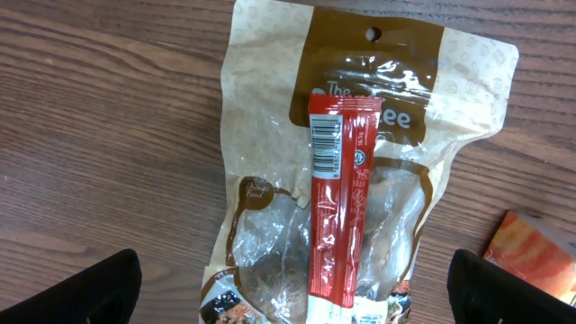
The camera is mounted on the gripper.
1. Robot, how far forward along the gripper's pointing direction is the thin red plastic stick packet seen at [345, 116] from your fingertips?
~2.5 in
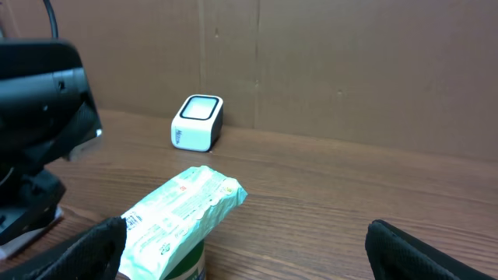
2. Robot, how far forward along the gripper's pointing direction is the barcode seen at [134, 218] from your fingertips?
~3.2 in
